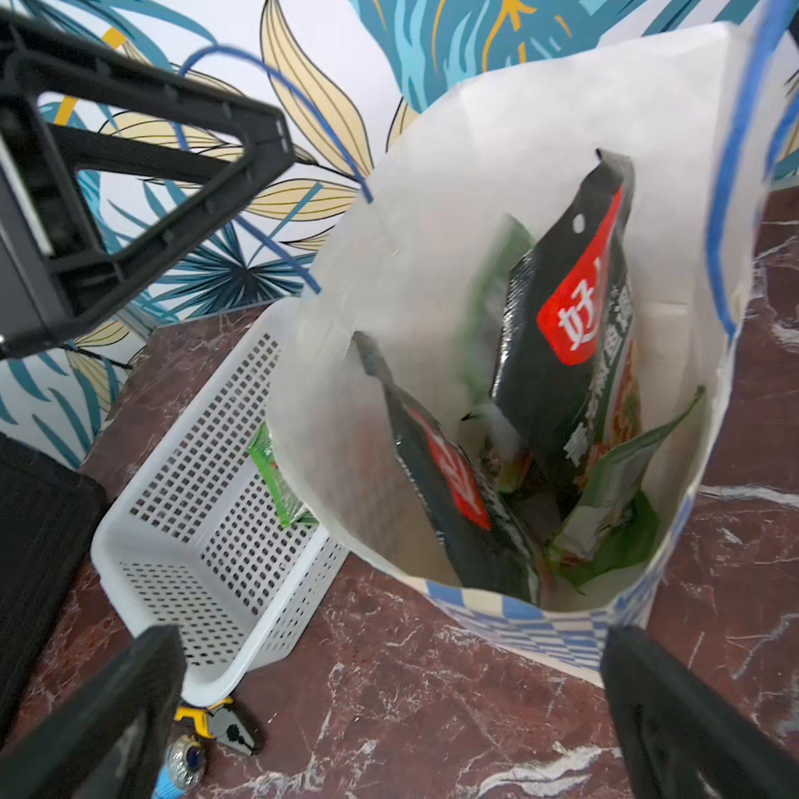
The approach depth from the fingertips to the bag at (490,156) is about 31.4 cm.
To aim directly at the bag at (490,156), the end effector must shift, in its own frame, up.
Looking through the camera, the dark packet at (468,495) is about 20.6 cm away.
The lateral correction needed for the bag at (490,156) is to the right.
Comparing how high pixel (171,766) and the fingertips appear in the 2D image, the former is lower.
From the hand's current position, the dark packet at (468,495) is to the right.
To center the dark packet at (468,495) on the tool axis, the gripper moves 3.5 cm to the right and 4.3 cm down.
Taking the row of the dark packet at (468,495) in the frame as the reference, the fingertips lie below it.
